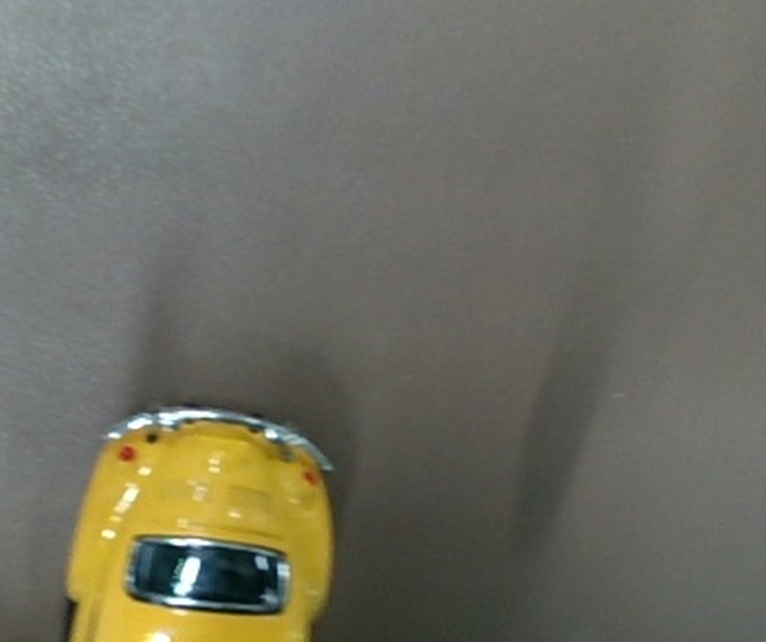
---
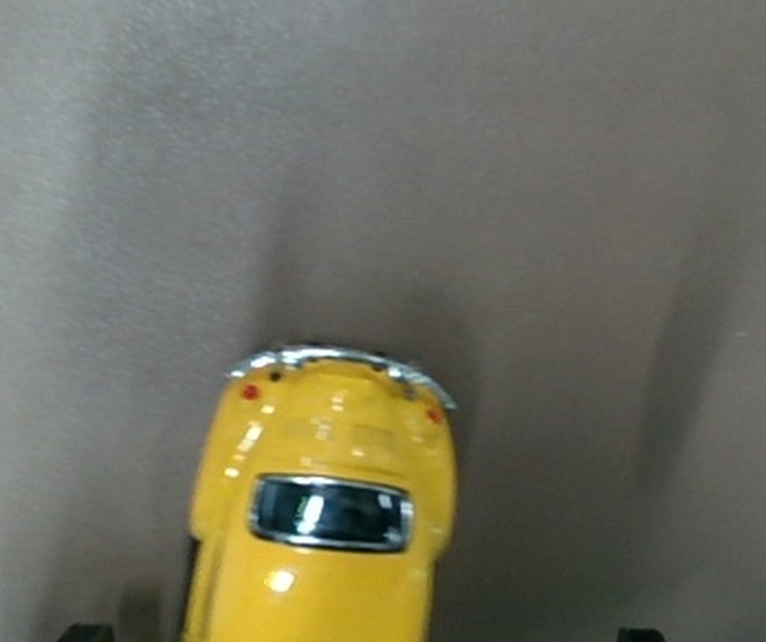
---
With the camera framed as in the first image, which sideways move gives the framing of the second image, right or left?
left

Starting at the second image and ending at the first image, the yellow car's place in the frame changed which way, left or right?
left

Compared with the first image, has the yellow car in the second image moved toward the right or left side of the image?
right

